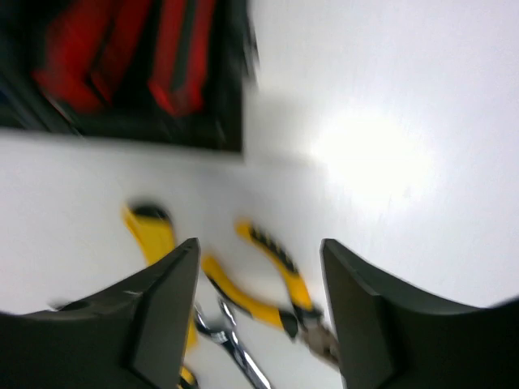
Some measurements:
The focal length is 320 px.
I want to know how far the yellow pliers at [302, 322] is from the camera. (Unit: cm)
About 24.1 cm
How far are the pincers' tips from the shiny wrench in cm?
About 14.2 cm
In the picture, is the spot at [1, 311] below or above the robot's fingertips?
Below
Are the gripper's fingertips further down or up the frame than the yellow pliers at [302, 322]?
Up
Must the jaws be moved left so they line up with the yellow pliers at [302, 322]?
No
